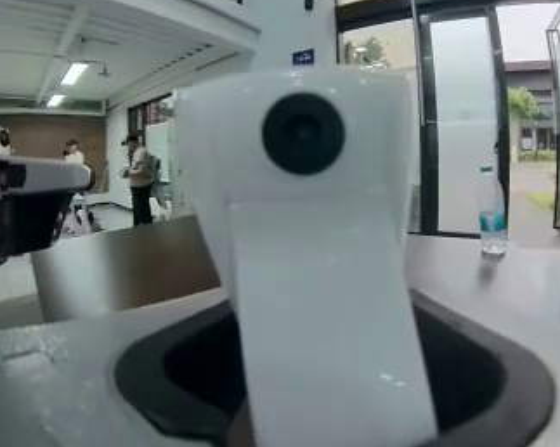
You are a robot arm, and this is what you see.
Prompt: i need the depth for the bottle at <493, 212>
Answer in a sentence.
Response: Measured from the camera, the bottle at <493, 212> is 50 cm away.

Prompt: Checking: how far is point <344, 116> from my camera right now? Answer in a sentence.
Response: The picture puts point <344, 116> at a depth of 6 cm.

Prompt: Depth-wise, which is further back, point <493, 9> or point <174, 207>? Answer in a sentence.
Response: Of the two, point <493, 9> and point <174, 207>, the farther is point <174, 207>.

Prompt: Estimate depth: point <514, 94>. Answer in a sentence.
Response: Point <514, 94> lies at roughly 166 cm from the camera.

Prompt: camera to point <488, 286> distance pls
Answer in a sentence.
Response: The range from the camera to point <488, 286> is 40 cm.

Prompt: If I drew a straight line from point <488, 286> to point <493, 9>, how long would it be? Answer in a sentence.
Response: The real-world distance between point <488, 286> and point <493, 9> is approximately 272 cm.

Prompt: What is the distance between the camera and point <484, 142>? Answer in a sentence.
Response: Point <484, 142> sits 185 cm from the camera.

